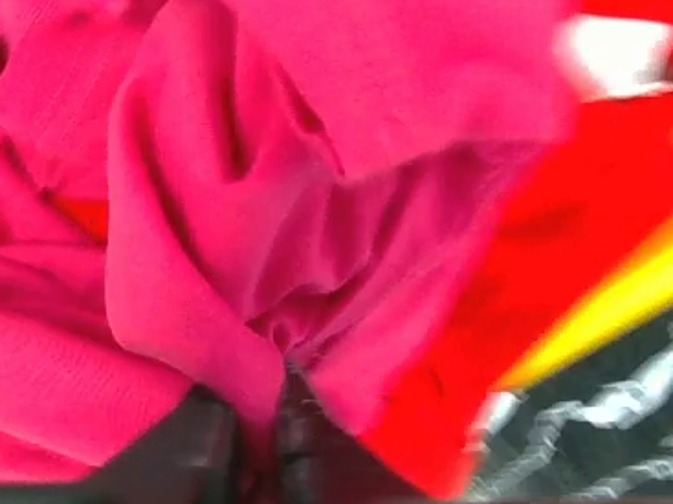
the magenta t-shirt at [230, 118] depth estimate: 129 mm
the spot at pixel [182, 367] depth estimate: 120 mm
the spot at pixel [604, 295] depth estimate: 207 mm
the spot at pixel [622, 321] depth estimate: 209 mm
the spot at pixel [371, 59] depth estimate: 129 mm
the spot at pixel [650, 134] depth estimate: 223 mm
